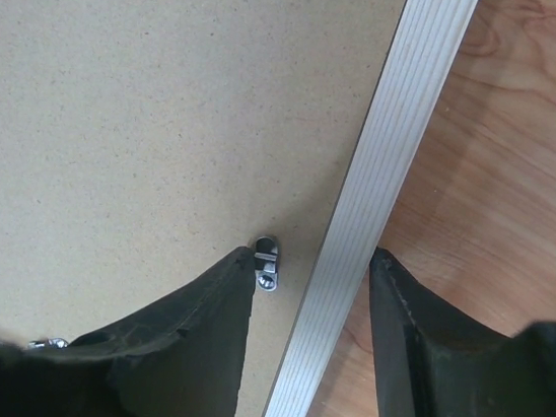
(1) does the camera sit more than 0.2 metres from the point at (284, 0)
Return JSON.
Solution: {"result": false}
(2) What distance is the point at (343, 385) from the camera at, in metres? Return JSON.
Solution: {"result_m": 0.181}
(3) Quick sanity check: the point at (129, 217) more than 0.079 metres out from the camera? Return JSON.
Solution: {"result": true}
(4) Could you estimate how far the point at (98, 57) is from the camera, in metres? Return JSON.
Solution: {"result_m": 0.141}
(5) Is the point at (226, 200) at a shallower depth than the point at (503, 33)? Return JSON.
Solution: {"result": false}
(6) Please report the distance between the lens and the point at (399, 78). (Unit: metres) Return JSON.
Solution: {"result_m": 0.111}
